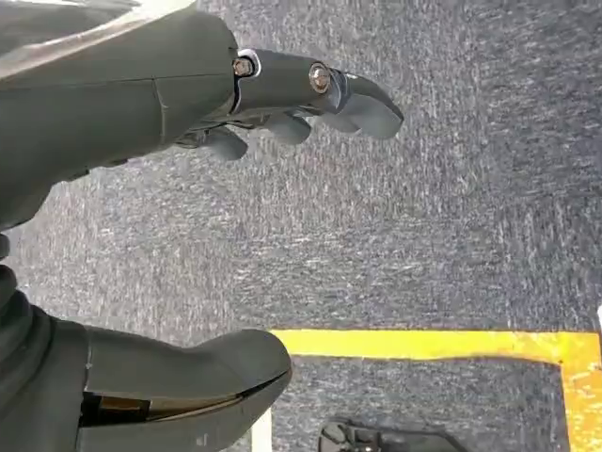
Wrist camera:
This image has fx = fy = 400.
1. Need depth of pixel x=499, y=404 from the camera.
About 546 mm.
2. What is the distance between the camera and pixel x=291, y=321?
Close to 717 mm.
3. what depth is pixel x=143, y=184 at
Estimated at 965 mm.
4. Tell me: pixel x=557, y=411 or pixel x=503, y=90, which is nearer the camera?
Closer: pixel x=557, y=411
